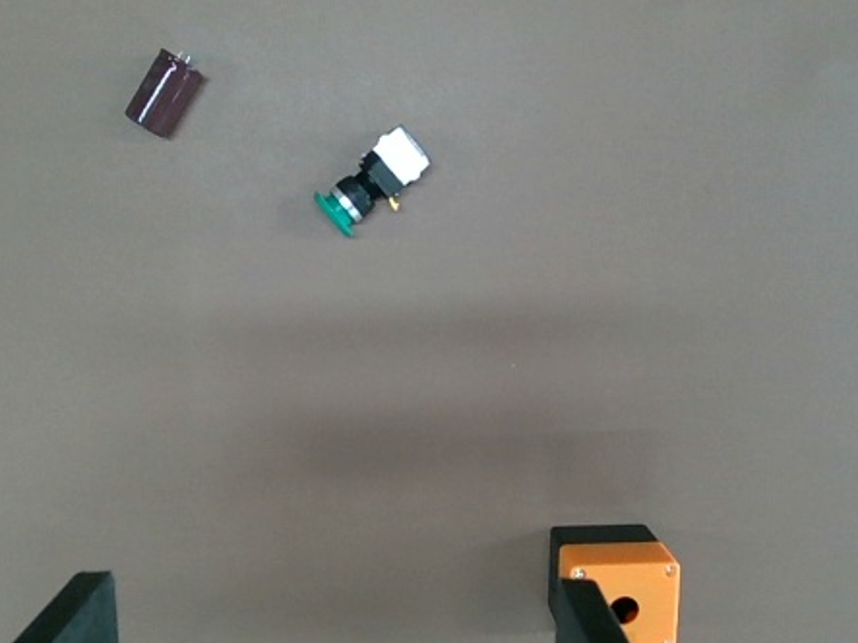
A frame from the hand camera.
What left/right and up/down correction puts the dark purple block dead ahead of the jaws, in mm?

133 millimetres to the left; 175 millimetres up

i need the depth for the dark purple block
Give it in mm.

492 millimetres

